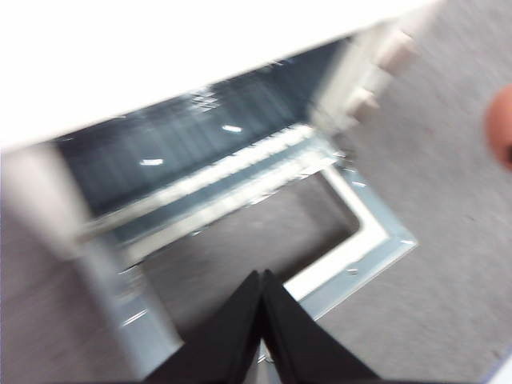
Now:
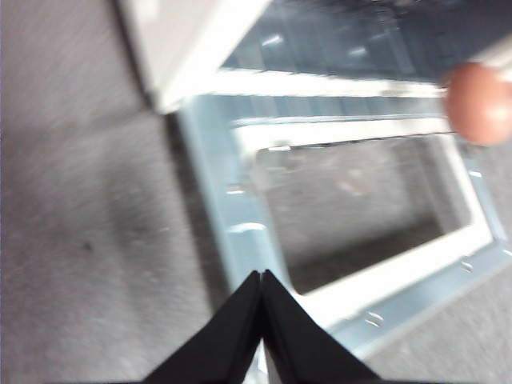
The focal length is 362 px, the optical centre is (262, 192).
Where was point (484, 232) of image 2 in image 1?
[377, 233]
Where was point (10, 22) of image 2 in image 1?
out of view
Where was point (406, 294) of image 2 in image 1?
hidden
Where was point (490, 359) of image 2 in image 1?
[431, 334]
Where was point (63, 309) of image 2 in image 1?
out of view
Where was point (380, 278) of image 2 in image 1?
hidden
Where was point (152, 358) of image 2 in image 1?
out of view
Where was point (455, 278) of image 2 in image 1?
[338, 288]
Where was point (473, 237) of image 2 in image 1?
[361, 243]
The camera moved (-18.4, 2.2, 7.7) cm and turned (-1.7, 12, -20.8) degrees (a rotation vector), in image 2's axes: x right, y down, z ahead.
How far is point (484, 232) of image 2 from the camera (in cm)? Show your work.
Same point in image 1: (377, 233)
Lens distortion: small
Without the rotation = (377, 233) rotated by (1.7, -12, 20.8) degrees = (280, 244)
Disparity in x = 280 - 484 = -204 px
Pixels from centre = 280 - 262 = 18 px
Depth = (focal length * move right - pixels from centre * move ahead) / disparity = (362 * (-18.4) - 18 * 7.7) / (-204) = (-6660.8 - 138.6) / (-204) = -6799.4 / (-204) = 33.3 cm
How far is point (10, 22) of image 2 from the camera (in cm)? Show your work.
Same point in image 1: out of view, so can't triangulate
Estimated depth ~ 20.7 cm
